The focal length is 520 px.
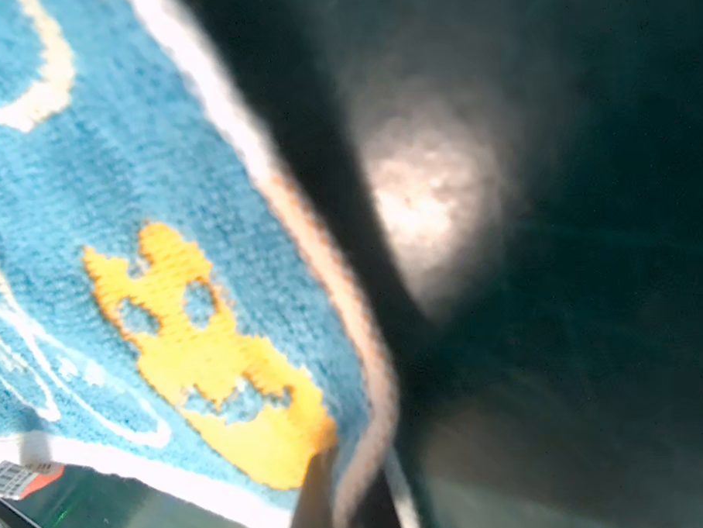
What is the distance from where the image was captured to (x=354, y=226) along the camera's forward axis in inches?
2.59

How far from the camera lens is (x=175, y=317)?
0.303 feet

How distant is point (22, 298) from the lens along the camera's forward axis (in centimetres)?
11.0

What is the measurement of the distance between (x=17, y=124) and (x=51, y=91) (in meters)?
0.013

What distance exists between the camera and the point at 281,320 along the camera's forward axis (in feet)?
0.267

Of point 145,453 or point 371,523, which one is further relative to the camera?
point 145,453

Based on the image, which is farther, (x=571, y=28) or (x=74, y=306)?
(x=74, y=306)

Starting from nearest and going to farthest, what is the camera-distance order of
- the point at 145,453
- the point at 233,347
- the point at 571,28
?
1. the point at 571,28
2. the point at 233,347
3. the point at 145,453

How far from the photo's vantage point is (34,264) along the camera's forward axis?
3.92 inches

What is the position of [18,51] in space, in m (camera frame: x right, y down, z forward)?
(-0.041, -0.025, 0.060)

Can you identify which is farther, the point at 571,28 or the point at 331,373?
the point at 331,373

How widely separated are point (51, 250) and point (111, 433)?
0.064 metres

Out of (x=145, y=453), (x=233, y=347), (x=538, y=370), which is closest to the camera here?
(x=538, y=370)

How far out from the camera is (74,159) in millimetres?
74

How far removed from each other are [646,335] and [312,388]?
5.0cm

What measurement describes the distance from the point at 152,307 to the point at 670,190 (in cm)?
8.0

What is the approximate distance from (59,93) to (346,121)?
0.039m

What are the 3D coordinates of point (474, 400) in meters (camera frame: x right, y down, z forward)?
(0.017, 0.017, 0.076)

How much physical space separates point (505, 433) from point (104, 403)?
3.80 inches

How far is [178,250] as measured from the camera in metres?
0.080

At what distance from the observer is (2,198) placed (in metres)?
0.090

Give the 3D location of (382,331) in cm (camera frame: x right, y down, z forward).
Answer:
(0.4, 0.8, 7.6)

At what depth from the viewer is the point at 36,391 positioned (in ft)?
0.485
